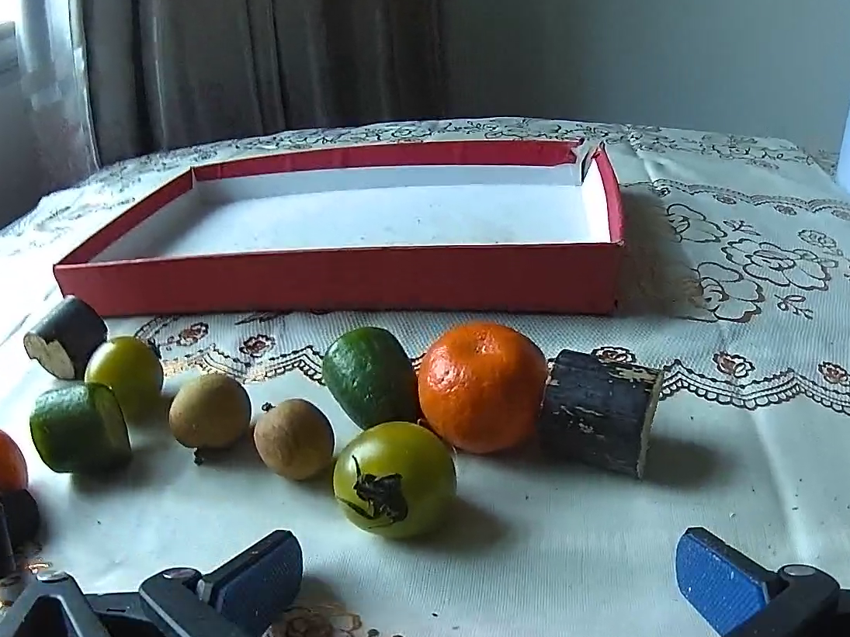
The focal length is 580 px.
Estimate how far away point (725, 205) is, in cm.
38.9
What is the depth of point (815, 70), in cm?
87.0
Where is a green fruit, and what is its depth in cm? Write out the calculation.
Position in the image: (393, 481)
Edge pixels: (333, 479), (456, 479)
Size in the image = 456 - 333 = 123 px
Real size ≈ 3.3 cm
Depth = focal length × real size / size in the image = 580 × 3.3 / 123 = 15.6 cm
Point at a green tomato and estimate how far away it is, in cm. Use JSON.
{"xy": [126, 365], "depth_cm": 19.9}
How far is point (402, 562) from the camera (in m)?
0.157
